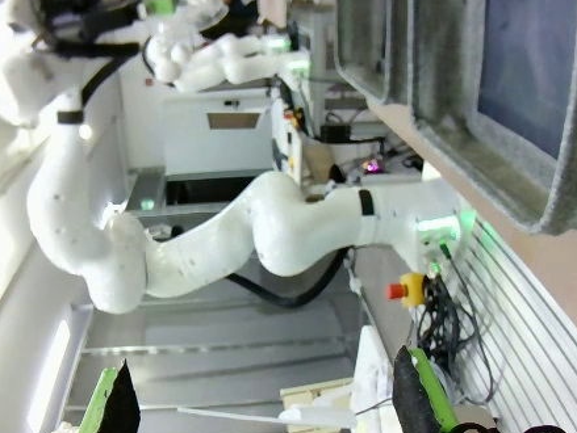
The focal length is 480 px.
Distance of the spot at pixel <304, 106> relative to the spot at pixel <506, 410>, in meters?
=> About 1.894 meters apart.
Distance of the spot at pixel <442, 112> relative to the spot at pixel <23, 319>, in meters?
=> About 2.735 meters apart.
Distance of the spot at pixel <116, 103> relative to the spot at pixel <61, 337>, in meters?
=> About 3.267 meters apart.
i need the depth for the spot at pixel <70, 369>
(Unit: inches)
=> I'd estimate 117.6 inches.
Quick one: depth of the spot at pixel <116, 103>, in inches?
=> It's about 209.8 inches away.
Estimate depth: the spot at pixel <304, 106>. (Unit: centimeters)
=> That's 237.3 centimeters.
